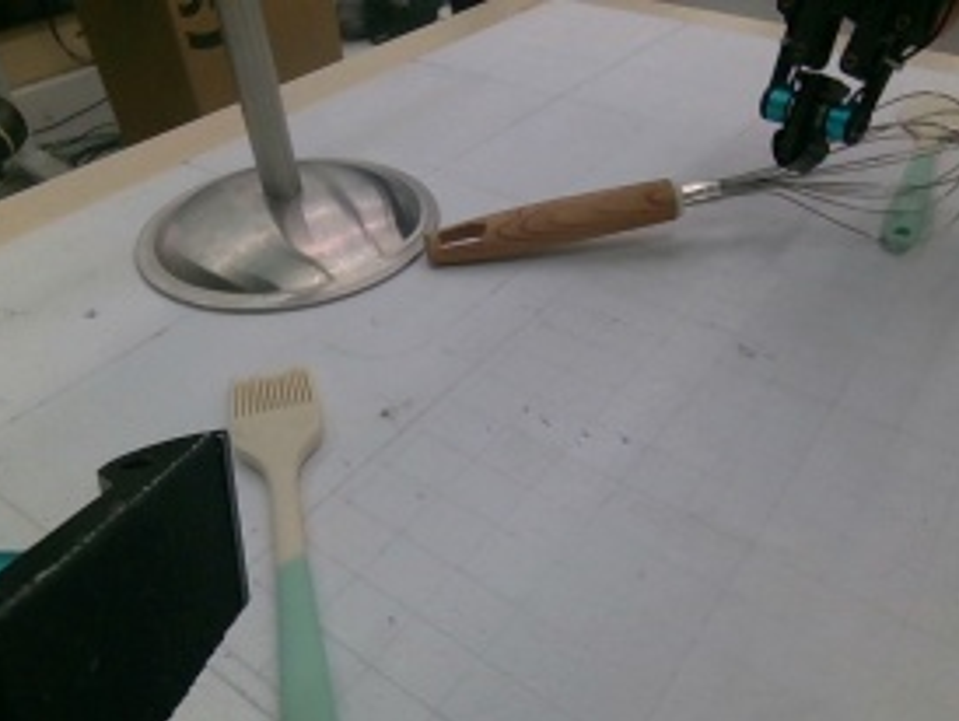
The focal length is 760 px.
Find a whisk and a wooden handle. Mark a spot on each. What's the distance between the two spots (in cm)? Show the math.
Whisk: at (911, 169), depth ≈ 42.0 cm
Wooden handle: at (519, 232), depth ≈ 35.2 cm
Offset in the image plane ≈ 22.3 cm
Depth offset = 42.0 - 35.2 = 6.8 cm
Total distance = √(offset in the image plane² + depth offset²) = √(22.3² + 6.8²) = 23.3 cm
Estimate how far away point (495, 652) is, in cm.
21.3
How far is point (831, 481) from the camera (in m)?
0.259
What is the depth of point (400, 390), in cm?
29.6
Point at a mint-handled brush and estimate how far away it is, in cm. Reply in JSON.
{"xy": [274, 400], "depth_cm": 28.2}
